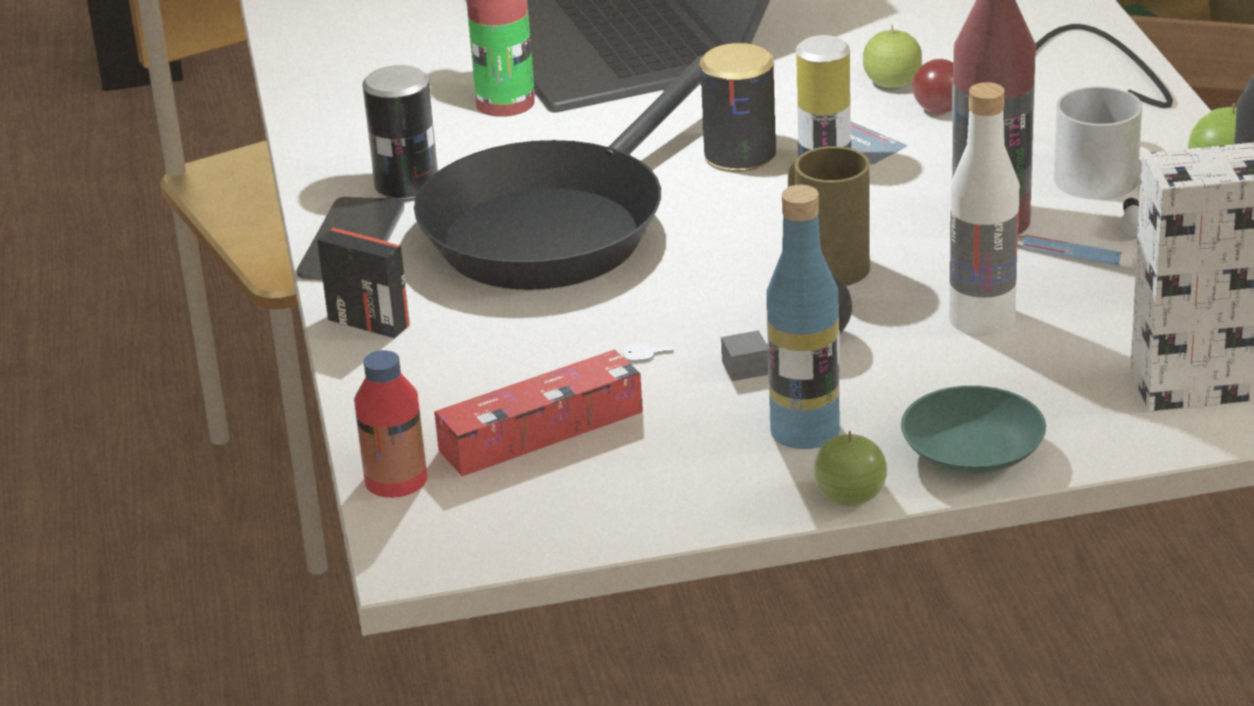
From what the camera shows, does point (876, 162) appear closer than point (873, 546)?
No

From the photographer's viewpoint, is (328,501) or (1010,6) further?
(328,501)

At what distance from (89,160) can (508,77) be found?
219.5 cm

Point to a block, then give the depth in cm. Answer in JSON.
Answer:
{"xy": [745, 355], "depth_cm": 234.9}

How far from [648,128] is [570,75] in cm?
21.6

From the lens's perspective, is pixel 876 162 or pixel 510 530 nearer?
pixel 510 530

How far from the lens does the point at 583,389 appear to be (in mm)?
2285

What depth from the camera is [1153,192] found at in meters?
2.197

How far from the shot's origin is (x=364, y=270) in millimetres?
2426

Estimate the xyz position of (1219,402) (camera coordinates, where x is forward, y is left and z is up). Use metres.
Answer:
(2.287, -0.507, -0.042)

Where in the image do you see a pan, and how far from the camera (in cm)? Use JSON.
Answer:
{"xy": [548, 204], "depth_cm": 264.1}

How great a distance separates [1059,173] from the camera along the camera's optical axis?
8.567 feet

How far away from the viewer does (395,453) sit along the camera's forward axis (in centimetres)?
221.5

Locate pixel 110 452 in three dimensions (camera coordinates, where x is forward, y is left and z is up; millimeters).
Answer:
(4014, 777, -150)

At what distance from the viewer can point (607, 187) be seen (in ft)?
8.677

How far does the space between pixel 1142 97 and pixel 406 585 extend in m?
1.047

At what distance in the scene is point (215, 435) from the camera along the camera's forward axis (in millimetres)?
4008

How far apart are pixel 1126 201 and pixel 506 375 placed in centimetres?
63.0

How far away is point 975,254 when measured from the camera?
7.737 ft
